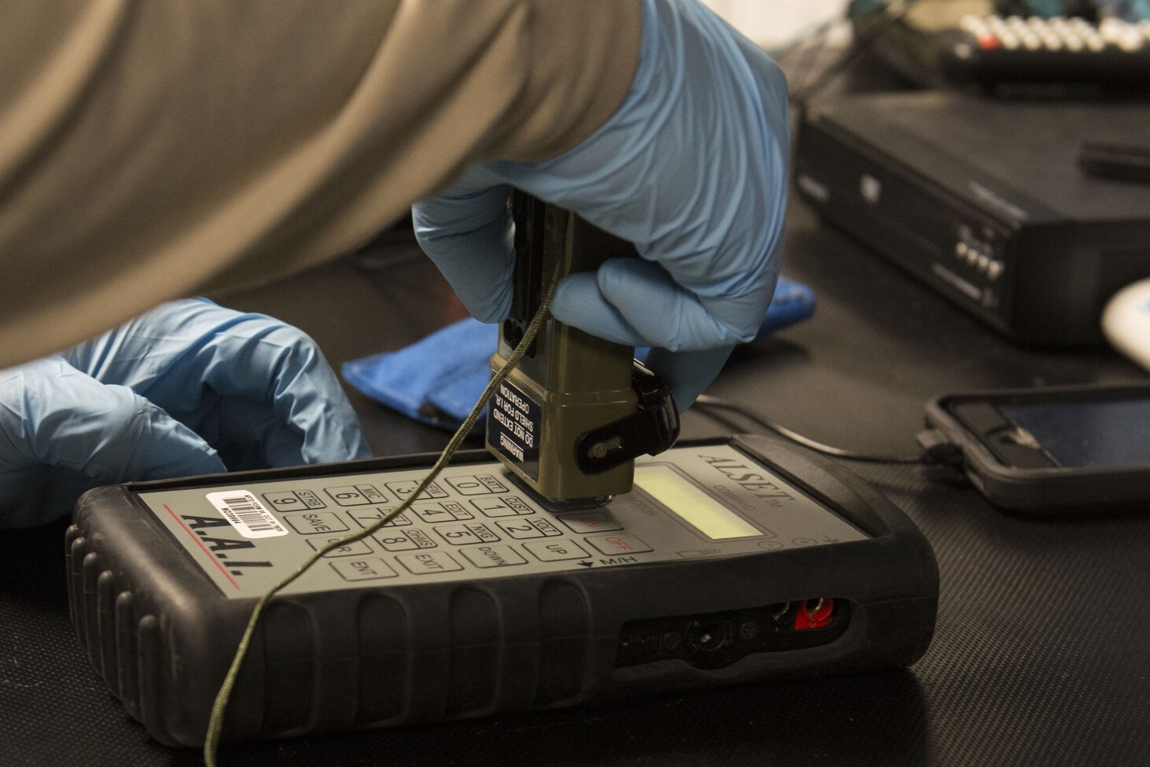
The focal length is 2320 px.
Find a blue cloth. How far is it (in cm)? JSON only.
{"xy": [468, 348], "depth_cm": 85.3}
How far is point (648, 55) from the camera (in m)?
0.609
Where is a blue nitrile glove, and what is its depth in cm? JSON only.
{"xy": [98, 423], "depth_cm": 72.4}
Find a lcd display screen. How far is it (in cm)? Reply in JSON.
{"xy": [691, 503], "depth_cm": 69.5}
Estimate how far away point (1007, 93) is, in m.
1.079
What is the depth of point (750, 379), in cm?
88.7
